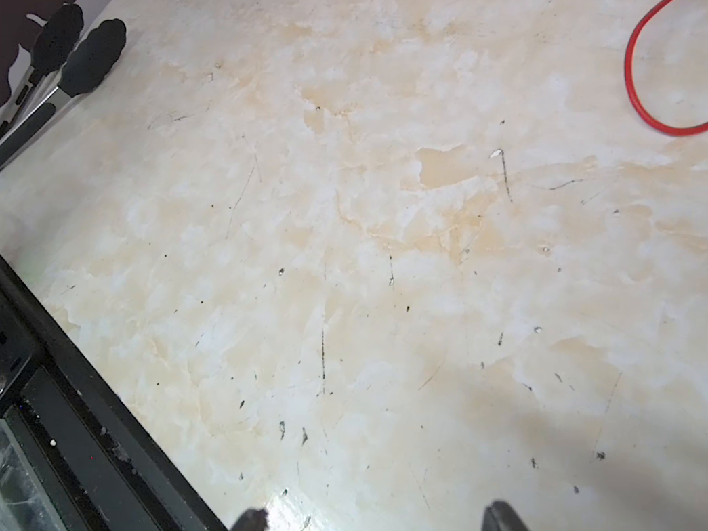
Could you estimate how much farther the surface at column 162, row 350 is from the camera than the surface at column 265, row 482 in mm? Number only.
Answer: 69
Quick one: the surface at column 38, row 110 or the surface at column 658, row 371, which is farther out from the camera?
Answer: surface at column 38, row 110
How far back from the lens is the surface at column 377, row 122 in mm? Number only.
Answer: 310
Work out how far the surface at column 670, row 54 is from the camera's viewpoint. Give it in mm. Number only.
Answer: 240
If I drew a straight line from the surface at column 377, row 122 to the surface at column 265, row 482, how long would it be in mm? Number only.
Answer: 217
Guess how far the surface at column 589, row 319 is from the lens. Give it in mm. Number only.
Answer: 201
